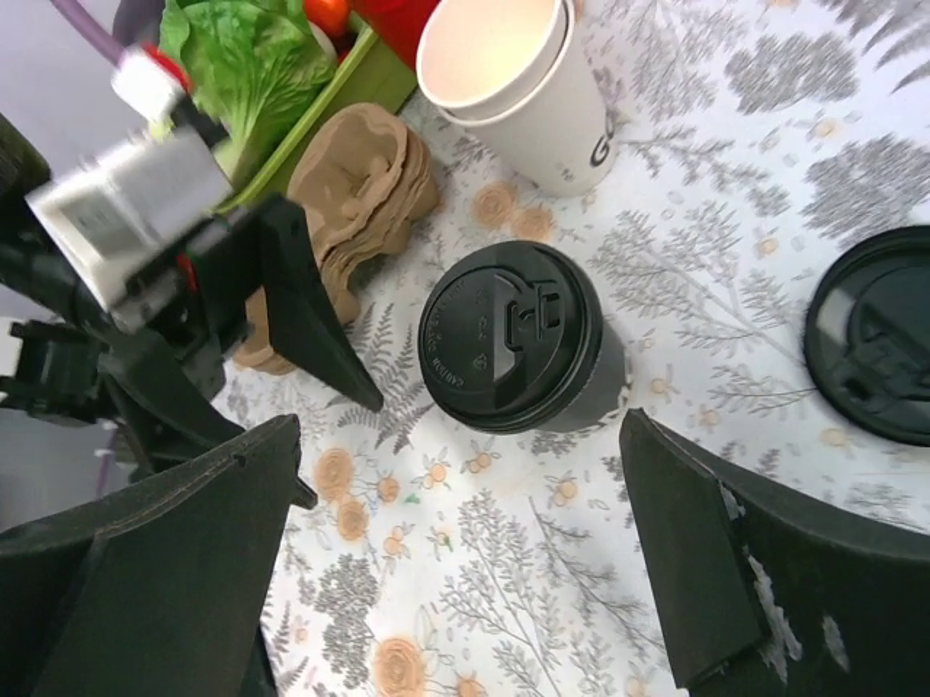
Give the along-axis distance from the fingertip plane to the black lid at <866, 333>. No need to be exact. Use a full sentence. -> The remaining forward travel before the fingers are even with the black lid at <866, 333> is 9 cm.
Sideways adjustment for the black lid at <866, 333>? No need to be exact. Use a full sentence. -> I need to move sideways to line up with the black lid at <866, 333>, and the move is 18 cm right.
